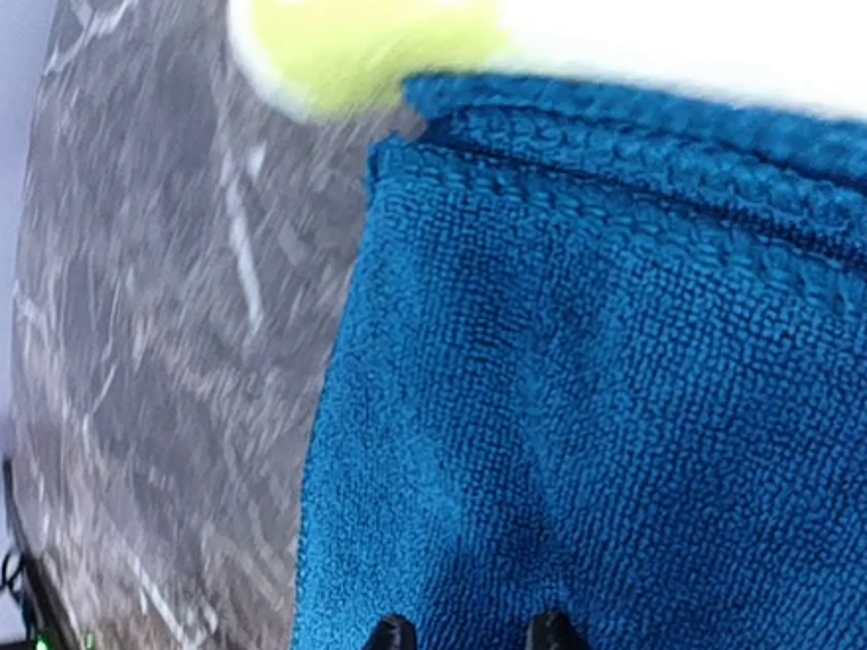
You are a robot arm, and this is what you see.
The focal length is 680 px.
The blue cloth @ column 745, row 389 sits 58mm from the gripper's fingertips.
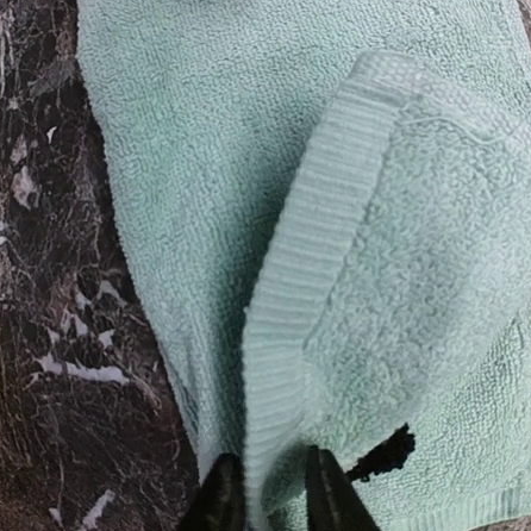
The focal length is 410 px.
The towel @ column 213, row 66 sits 106mm from the gripper's fingertips.
